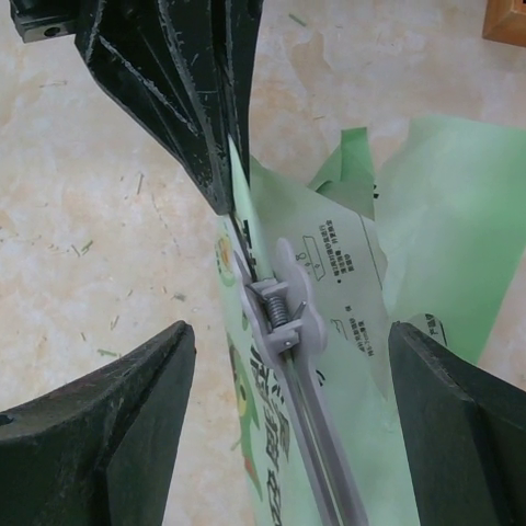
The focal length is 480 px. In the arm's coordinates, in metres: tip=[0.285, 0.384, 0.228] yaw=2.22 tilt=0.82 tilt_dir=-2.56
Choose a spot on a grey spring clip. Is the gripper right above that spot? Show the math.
Grey spring clip: at (292, 316)
Where the gripper would land: (292, 326)
Offset right in the picture ≈ 0.000 m
Offset up in the picture ≈ 0.002 m
Picture right, in the arm's axes = (cos(yaw), sin(yaw)) = (cos(2.22), sin(2.22)) = (-0.605, 0.797)
Picture up, in the arm's axes = (-sin(yaw), cos(yaw)) = (-0.797, -0.605)
Move = offset right × picture right + offset up × picture up = 0.000 × (-0.605, 0.797) + 0.002 × (-0.797, -0.605) = (-0.002, -0.001) m
New position = tip + move = (0.285, 0.384) + (-0.002, -0.001) = (0.283, 0.383) m
Distance to move = √((-0.002)² + (-0.001)²) = 0.002 m
Lined up (within 0.02 m)? 0.002 < 0.02, so yes
